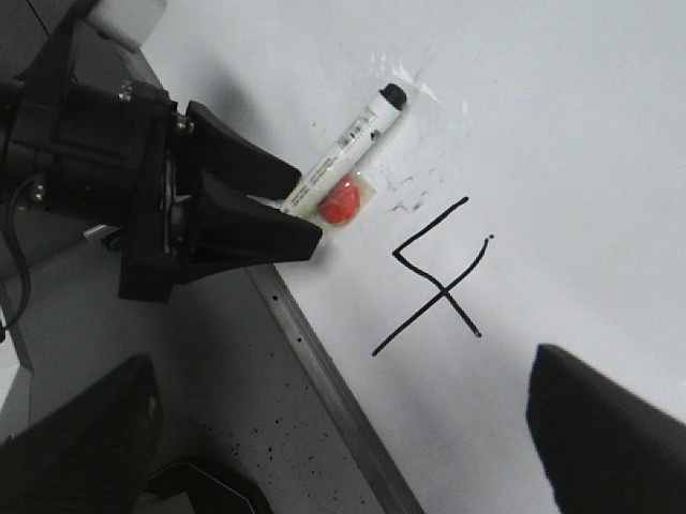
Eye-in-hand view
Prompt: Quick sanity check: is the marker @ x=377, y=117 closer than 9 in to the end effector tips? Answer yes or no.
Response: Yes

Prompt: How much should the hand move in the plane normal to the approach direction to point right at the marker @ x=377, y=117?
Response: 0.7 in to the right, then 1.5 in up

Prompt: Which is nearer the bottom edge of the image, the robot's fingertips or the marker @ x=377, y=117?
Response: The robot's fingertips

